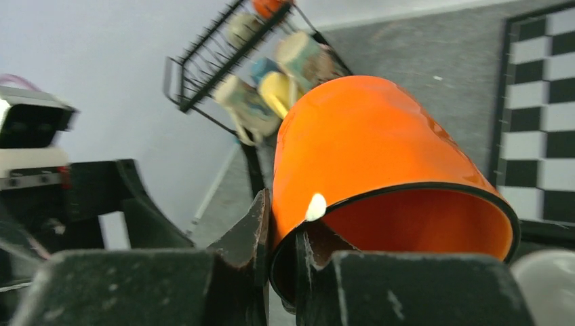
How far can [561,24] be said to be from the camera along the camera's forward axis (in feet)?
1.228

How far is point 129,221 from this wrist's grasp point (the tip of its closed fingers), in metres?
0.195

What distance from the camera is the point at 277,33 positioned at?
888 mm

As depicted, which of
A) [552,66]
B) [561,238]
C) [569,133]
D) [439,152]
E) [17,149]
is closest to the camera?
[439,152]

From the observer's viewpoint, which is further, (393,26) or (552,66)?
(393,26)

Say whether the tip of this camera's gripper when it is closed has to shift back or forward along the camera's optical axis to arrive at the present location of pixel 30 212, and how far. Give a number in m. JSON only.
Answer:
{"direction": "forward", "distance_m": 0.065}

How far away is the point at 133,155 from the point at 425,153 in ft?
2.512

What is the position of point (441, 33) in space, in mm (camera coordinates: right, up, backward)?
(287, 240, -535)

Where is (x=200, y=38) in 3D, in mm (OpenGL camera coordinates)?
(-186, 273, -635)

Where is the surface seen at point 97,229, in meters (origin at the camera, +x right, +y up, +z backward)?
(-0.171, -0.059, -0.263)

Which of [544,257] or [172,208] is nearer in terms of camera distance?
[544,257]

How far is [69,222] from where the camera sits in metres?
0.240

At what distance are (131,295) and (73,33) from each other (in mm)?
763

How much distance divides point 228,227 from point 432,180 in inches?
25.45

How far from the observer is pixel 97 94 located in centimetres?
65.2

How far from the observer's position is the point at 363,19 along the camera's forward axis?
70.0cm

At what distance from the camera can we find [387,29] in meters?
0.634

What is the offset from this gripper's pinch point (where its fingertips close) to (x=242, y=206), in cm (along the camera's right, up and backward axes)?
(-10.1, -8.2, -54.2)

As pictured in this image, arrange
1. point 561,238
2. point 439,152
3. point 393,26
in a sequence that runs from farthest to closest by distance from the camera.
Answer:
point 393,26
point 561,238
point 439,152

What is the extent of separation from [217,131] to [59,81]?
14.88 inches

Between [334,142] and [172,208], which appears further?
[172,208]

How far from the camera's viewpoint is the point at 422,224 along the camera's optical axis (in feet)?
0.493

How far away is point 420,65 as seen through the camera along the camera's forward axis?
1.761 feet

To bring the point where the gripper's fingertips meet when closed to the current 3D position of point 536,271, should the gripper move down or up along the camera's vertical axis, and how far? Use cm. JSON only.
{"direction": "down", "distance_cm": 7.4}

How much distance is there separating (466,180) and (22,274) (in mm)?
237

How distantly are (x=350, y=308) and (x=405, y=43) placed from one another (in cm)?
65.1

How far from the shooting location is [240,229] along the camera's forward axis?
0.093 meters
